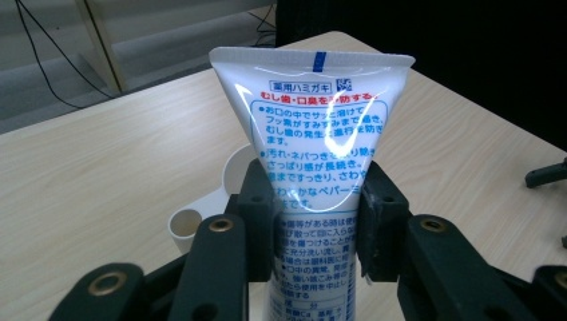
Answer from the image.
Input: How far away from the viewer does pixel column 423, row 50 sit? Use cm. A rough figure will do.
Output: Pixel column 423, row 50 sits about 91 cm away.
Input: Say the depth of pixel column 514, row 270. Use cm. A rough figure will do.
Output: Its depth is about 29 cm.
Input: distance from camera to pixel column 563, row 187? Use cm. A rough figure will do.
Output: The camera is 37 cm from pixel column 563, row 187.
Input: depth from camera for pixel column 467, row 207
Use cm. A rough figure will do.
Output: Around 33 cm.
